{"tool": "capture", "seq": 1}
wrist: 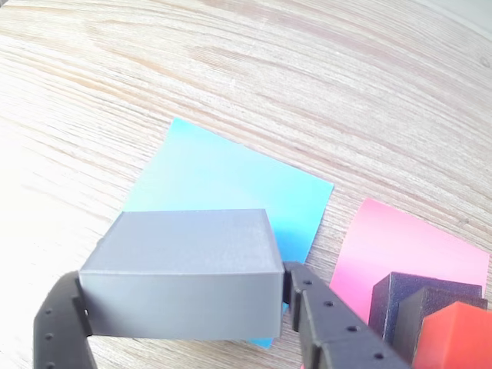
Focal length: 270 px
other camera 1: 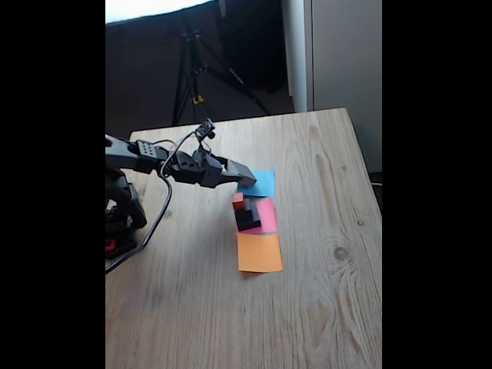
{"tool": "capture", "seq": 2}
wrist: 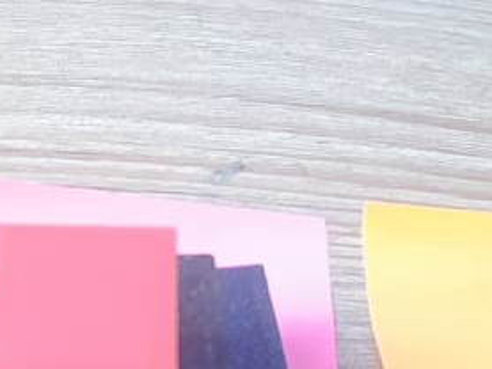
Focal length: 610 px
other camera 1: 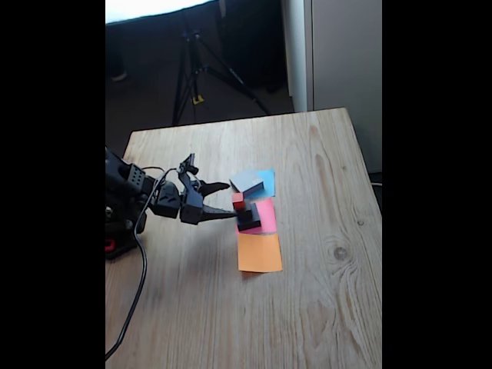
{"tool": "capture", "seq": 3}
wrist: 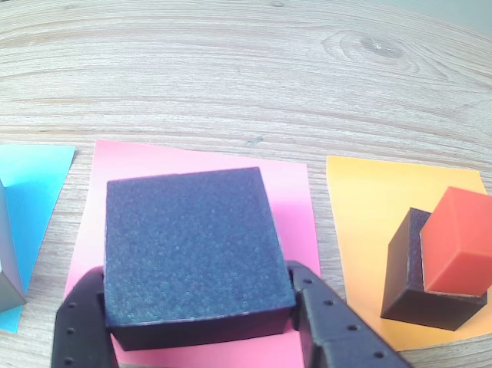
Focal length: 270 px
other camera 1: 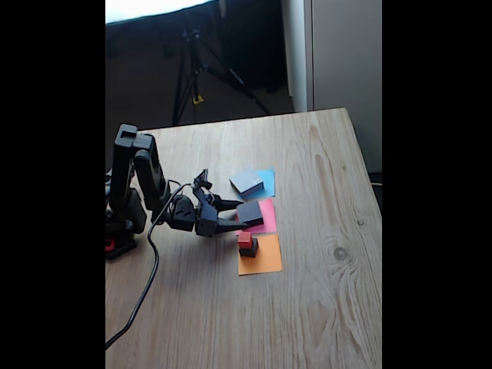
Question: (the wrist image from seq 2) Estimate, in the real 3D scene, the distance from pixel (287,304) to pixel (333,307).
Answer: 0.8 inches

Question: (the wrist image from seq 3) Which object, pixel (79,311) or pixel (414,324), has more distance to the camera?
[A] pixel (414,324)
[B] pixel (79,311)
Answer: [A]

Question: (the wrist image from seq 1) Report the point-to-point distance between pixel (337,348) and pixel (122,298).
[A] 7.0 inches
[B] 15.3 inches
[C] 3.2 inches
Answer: [C]

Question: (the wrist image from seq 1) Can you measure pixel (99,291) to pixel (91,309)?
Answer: 0.4 inches

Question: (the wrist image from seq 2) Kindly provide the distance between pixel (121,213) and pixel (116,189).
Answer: 0.5 inches

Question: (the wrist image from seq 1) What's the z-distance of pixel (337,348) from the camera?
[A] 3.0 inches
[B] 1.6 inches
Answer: [A]

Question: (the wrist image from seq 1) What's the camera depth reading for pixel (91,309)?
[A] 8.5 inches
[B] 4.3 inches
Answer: [B]

